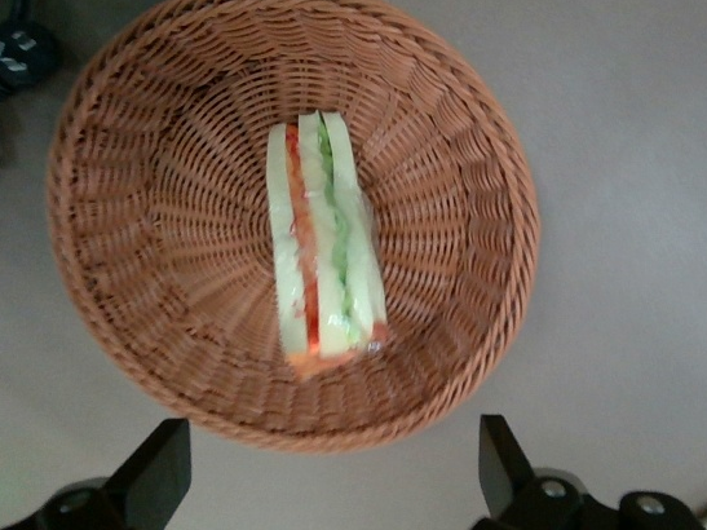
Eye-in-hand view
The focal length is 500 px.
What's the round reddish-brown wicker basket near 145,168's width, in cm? roughly 28.7 cm
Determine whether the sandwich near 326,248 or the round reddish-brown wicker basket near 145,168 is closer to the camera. The sandwich, I think.
